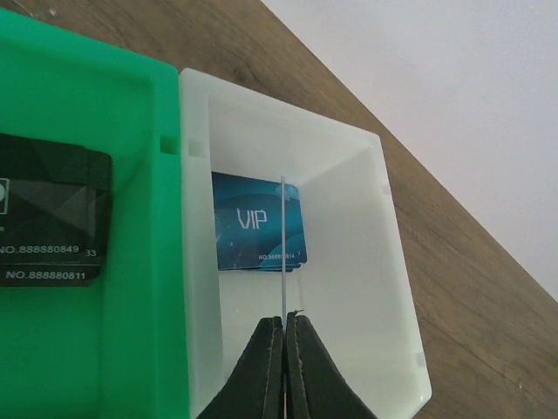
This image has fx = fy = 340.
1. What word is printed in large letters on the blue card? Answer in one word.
VIP
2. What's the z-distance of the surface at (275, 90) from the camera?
Approximately 278 millimeters.
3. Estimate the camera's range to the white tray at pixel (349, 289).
It's 201 millimeters away.
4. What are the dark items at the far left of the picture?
Black numbered cards
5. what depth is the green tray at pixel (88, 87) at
Roughly 123 millimeters.
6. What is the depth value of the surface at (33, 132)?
About 144 millimeters.
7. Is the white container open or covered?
The white container is open at the top.
